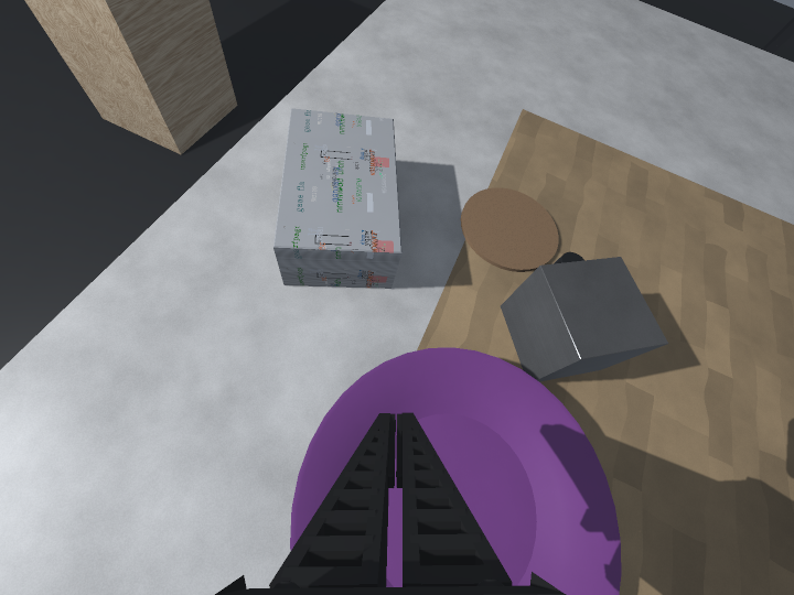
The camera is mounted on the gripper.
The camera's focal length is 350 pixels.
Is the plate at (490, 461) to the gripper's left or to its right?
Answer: Right
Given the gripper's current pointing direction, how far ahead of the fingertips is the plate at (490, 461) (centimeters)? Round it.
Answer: 7 cm
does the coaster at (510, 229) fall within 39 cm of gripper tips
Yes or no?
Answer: Yes
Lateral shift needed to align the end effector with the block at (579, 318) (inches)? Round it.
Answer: 4 in to the right
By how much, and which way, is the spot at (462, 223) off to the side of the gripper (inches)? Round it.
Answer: 2 in to the right
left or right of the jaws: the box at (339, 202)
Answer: Left
